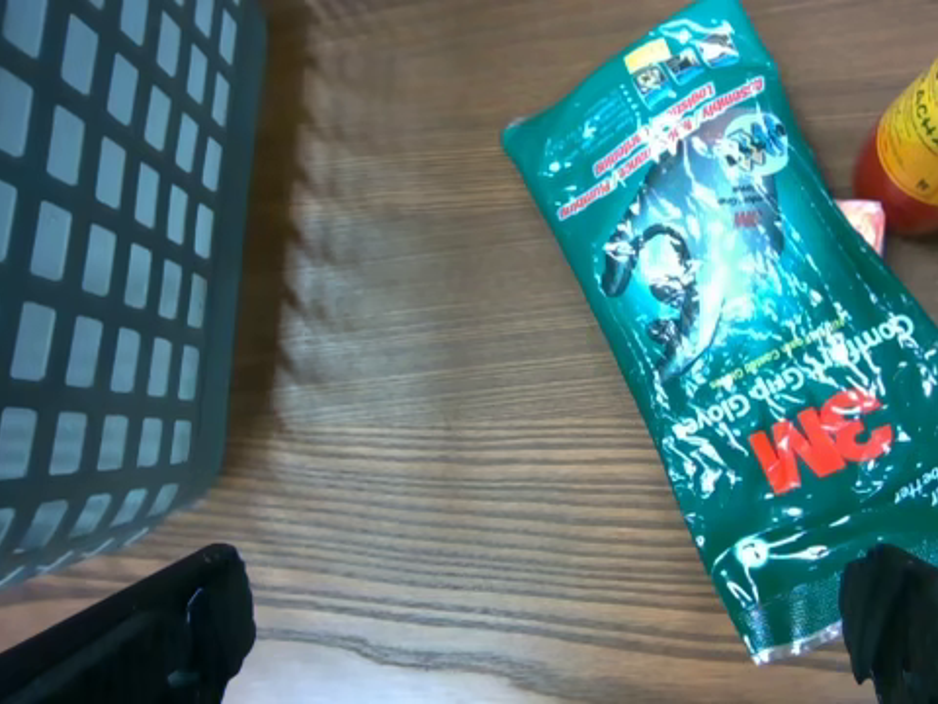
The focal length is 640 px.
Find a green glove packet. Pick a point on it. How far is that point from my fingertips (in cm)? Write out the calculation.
Where the fingertips would meet: at (550, 578), depth ≈ 9.5 cm
Green glove packet: at (770, 372), depth ≈ 28.5 cm
Forward = object depth − fingertip depth = 28.5 − 9.5 = 19.0 cm
Right of the fingertips ≈ 9.7 cm
Down from the fingertips ≈ -2.5 cm
Total distance = √(forward² + right² + down²) = √(19.0² + 9.7² + (-2.5)²) = 21.5 cm
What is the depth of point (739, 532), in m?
0.289
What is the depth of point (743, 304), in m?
0.291
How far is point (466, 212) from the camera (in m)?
0.358
